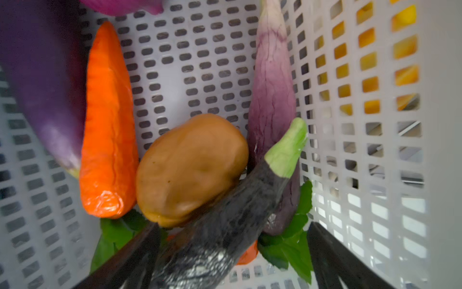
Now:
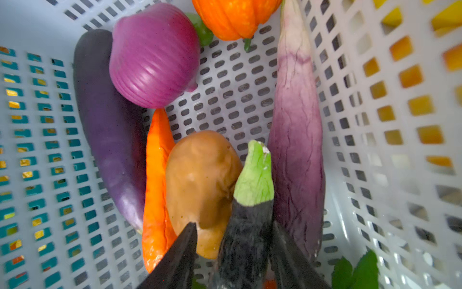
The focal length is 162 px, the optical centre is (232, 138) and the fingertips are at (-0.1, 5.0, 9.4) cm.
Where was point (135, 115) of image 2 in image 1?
[71, 18]
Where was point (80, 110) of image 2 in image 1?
out of view
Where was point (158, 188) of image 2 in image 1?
[106, 117]
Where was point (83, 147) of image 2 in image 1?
out of view
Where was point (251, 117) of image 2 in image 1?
[221, 60]
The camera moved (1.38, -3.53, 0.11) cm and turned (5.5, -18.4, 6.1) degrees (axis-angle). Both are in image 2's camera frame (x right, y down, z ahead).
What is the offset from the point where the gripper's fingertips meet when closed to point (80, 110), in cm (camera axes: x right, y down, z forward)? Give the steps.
In image 1: out of view, so can't triangulate
Depth: about 14.6 cm
Right of the camera = (x - centre x) * depth / focal length = (80 - 232) * 14.6 / 162 = -13.7 cm
Down from the camera = (y - centre y) * depth / focal length = (110 - 138) * 14.6 / 162 = -2.5 cm
From the fingertips = (right, down, depth) - fingertips = (-13.7, -2.5, 14.6) - (-0.1, 5.0, 9.4) = (-13.6, -7.5, 5.2) cm
Would the fingertips close on that exact spot? no
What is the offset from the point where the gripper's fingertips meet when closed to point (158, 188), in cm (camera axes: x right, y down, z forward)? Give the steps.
In image 1: (106, 117)
Lens distortion: small, but non-square pixels can throw off triangulation
Depth: about 14.3 cm
Right of the camera: about -6.5 cm
Down from the camera: about 4.1 cm
From the fingertips = (right, down, depth) - fingertips = (-6.5, 4.1, 14.3) - (-0.1, 5.0, 9.4) = (-6.4, -0.9, 4.9) cm
Would the fingertips close on that exact spot? no
